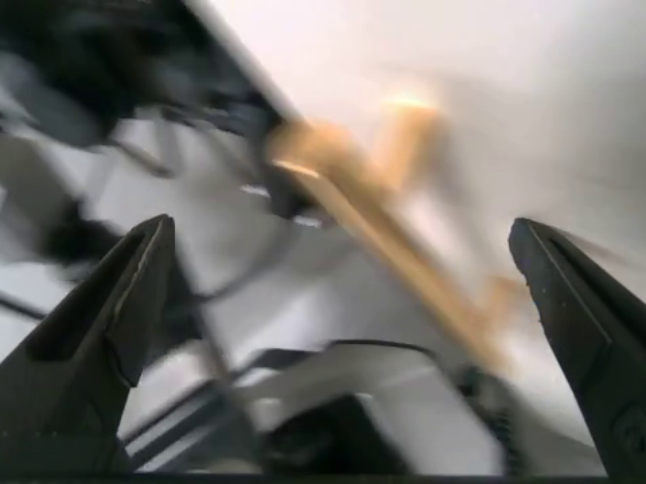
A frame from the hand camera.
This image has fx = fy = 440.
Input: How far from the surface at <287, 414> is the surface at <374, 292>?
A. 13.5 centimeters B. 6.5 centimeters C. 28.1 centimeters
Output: C
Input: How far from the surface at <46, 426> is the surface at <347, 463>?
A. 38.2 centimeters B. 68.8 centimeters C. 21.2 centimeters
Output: B
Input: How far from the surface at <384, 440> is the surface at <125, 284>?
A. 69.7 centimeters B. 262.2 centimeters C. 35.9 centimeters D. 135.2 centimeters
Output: A
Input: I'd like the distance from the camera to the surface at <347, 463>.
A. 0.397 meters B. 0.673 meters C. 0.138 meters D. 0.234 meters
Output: B
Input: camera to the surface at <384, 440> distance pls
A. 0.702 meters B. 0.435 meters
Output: A
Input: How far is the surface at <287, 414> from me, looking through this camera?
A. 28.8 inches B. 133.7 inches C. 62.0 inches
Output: A
